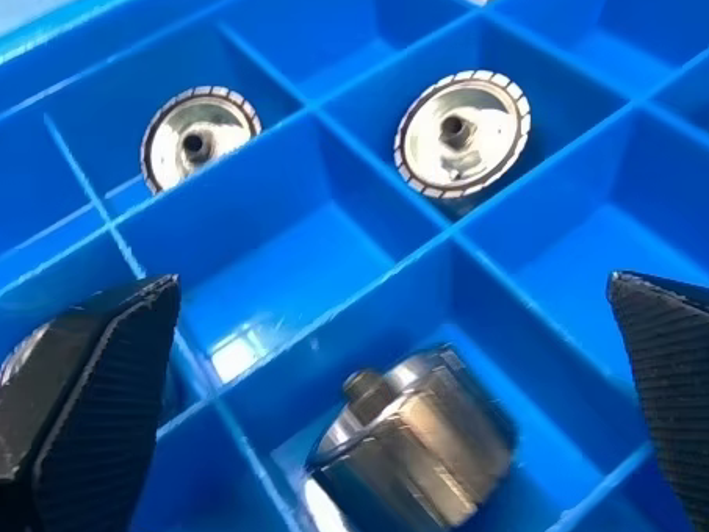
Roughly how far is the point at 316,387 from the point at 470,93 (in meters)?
0.087

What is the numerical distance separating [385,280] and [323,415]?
0.125 feet

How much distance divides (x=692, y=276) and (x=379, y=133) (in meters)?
0.088

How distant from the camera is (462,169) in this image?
0.156 m

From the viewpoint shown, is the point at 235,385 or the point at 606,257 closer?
the point at 235,385

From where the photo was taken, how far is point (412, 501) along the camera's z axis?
4.54 inches

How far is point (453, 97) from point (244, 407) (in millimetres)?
97

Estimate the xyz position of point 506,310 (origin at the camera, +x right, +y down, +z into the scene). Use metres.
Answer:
(0.032, 0.009, 0.132)

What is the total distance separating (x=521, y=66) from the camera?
169 millimetres

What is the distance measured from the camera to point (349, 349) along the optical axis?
5.31 inches

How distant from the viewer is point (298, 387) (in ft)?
0.430

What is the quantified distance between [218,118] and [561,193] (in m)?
0.092

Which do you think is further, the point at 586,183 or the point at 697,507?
the point at 586,183

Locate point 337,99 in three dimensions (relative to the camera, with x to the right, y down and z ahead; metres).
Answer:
(-0.005, -0.043, 0.157)

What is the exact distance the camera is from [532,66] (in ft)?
0.546

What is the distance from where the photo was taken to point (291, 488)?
0.137 m

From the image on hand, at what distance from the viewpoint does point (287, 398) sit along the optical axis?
0.430 ft

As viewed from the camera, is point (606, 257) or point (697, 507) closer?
point (697, 507)

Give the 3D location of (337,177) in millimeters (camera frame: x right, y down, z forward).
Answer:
(-5, -24, 165)

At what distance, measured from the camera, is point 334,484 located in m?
0.120

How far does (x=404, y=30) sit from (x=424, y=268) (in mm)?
103

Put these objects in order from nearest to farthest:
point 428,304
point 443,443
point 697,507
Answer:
point 697,507 < point 443,443 < point 428,304

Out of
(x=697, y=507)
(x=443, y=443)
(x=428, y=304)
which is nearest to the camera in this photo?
(x=697, y=507)
